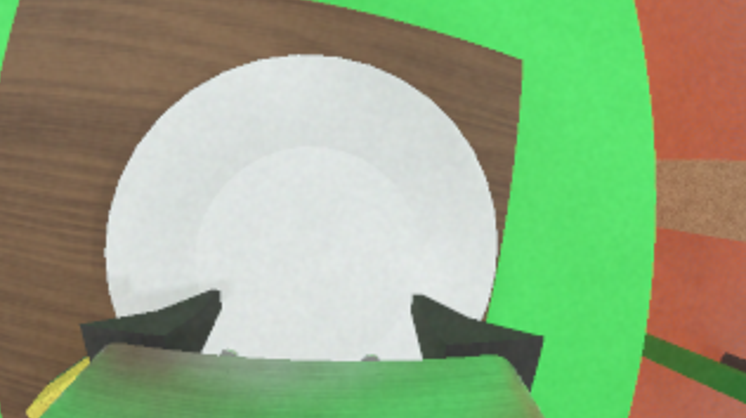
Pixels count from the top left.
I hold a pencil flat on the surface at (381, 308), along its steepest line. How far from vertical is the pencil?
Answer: Approx. 90°
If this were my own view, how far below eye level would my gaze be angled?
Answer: Approx. 72°
